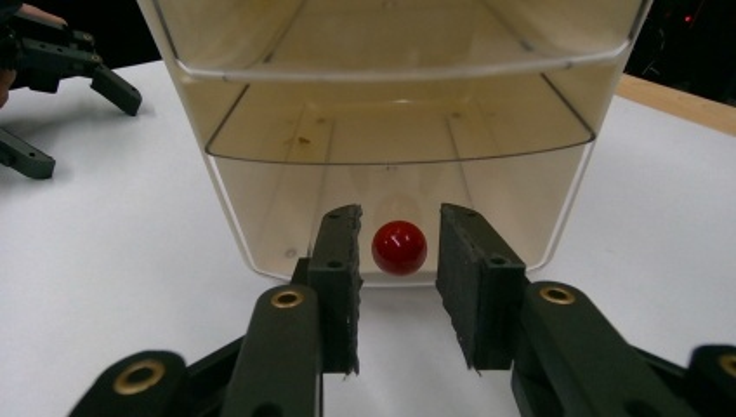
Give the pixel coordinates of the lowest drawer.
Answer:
[391,186]

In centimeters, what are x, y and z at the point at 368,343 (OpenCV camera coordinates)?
(0.1, 5.5, 15.3)

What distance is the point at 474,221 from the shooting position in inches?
3.52

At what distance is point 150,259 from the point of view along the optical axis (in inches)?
7.65

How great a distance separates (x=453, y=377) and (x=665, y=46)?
2.026 metres

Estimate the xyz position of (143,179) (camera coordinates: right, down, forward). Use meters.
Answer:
(-0.149, -0.019, 0.250)

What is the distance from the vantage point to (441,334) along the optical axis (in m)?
0.155

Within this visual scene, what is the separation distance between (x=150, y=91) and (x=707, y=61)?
75.15 inches

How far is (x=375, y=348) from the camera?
0.497 ft

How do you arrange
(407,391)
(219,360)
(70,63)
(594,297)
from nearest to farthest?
(219,360) → (407,391) → (594,297) → (70,63)

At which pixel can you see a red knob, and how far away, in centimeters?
[400,245], 9.8 centimeters

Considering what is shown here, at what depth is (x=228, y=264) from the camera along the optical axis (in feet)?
0.621

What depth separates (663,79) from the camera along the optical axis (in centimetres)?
164.4

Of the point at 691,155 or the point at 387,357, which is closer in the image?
the point at 387,357

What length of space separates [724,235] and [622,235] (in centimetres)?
4.9

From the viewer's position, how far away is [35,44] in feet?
0.915

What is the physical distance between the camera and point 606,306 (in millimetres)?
161

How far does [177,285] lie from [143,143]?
160 millimetres

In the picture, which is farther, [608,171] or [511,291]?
[608,171]
